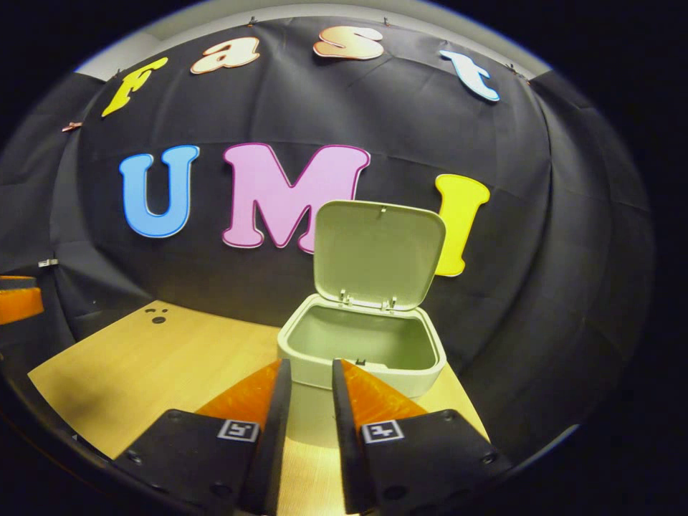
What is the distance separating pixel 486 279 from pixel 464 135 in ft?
1.476

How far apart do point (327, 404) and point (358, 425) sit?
19.9 centimetres

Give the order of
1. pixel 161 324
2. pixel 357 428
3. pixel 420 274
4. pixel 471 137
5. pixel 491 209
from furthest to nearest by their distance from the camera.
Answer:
pixel 161 324 > pixel 491 209 > pixel 471 137 > pixel 420 274 > pixel 357 428

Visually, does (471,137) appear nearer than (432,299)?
Yes

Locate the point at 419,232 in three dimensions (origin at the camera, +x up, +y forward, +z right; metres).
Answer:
(0.043, 0.334, 0.114)

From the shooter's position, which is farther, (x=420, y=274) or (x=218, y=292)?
(x=218, y=292)

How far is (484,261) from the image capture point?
564 millimetres

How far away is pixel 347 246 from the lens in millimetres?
363

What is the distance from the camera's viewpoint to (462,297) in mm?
608

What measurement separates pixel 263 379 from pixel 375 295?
11.45 inches

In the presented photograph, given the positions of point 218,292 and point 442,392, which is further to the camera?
point 218,292

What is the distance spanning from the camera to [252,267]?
588 millimetres

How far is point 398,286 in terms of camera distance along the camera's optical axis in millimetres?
367

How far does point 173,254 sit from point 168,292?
21.5cm

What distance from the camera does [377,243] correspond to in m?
0.352

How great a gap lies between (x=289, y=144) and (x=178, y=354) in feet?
2.255

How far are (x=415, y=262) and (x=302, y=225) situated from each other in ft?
0.960

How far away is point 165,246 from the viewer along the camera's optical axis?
0.557 metres

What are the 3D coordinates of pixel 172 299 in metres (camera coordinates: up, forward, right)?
(-0.176, 0.682, -0.639)

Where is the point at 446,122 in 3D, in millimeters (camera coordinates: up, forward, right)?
(378, 434, 269)

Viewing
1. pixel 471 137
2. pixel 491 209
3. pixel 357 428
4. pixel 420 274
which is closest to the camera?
pixel 357 428

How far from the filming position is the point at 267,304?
2.147 ft

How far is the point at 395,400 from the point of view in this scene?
9.0 centimetres
